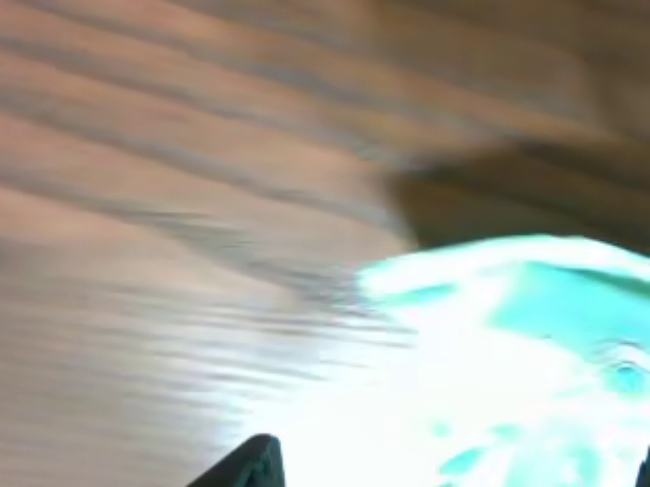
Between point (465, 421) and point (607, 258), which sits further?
point (465, 421)

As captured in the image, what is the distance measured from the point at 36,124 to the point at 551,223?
0.114 meters

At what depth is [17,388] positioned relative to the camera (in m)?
0.174

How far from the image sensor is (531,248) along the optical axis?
0.119 meters

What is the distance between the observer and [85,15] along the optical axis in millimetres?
148

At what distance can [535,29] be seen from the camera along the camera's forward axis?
0.444 feet

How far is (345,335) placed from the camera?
0.524ft

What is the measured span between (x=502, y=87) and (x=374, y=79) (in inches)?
1.08

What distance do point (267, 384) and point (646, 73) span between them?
113mm

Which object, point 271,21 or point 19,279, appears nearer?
point 271,21

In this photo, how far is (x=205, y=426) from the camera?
0.171 meters

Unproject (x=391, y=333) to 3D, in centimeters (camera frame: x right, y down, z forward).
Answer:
(1.6, 2.1, 15.8)

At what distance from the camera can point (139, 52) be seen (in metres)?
0.149

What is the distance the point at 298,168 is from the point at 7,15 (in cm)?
6.6

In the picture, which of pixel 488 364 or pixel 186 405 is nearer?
pixel 488 364

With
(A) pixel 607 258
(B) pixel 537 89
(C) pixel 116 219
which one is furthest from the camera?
(C) pixel 116 219

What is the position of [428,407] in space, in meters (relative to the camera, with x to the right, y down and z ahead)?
(0.025, 0.039, 0.160)

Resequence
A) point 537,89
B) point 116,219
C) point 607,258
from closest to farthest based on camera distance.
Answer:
point 607,258
point 537,89
point 116,219

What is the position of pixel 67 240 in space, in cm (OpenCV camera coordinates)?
(-5.6, -0.1, 16.2)

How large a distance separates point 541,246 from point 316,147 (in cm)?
5.5

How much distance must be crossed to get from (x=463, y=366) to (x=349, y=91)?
0.064 m

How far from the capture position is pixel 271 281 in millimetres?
159

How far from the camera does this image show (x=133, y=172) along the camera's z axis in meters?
0.156
